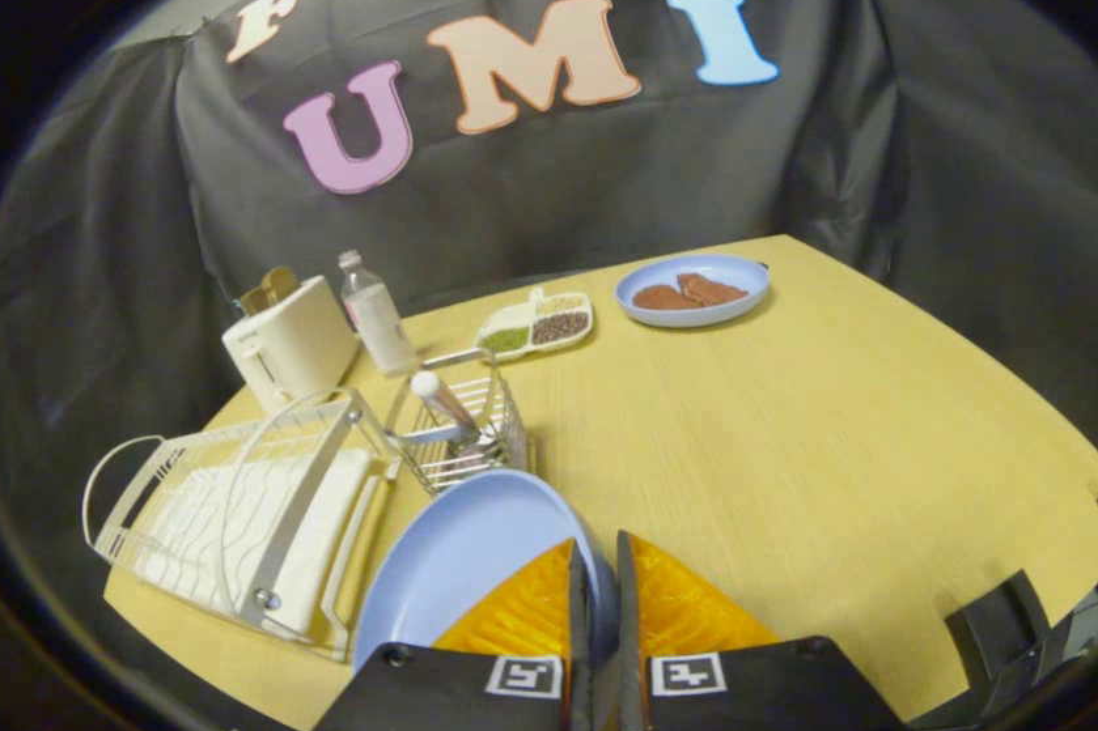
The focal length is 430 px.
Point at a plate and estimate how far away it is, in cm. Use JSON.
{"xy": [733, 271], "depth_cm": 55.3}
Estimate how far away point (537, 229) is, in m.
0.769
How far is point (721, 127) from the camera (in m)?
0.643
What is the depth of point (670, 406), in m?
0.373
